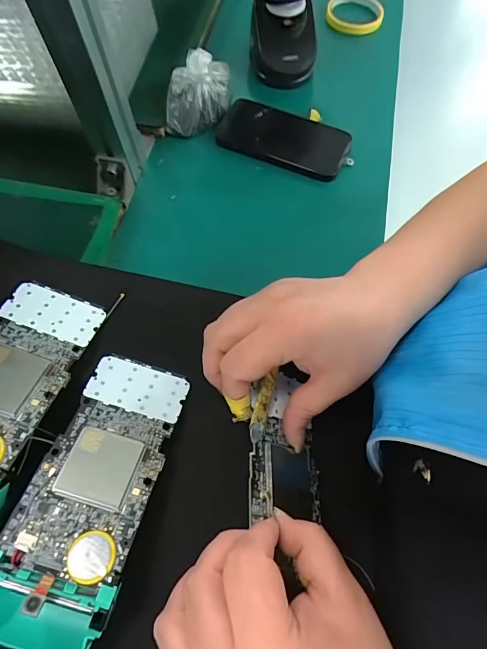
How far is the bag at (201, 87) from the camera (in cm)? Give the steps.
Endpoints: (198, 47), (197, 134)
Real span ≈ 10.7 cm
Span in the image = √((198 - 197)² + (134 - 47)²) = 87 px
Focal length ≈ 370 px
Distance = focal length × real span / span in the image = 370 × 10.7 / 87 = 45.5 cm
